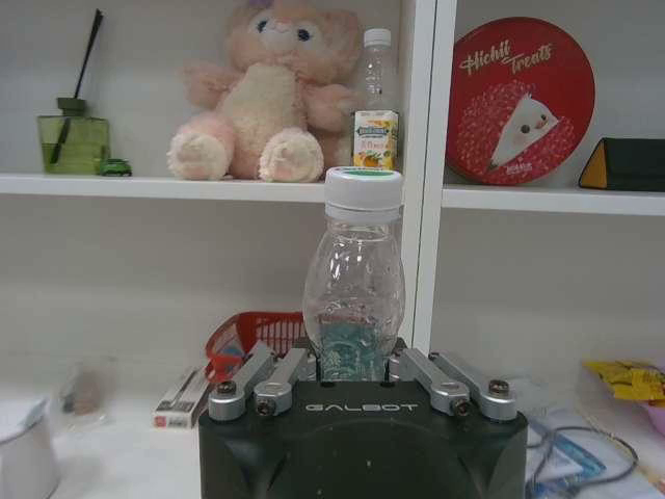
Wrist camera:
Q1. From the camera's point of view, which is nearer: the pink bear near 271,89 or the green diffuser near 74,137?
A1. the pink bear

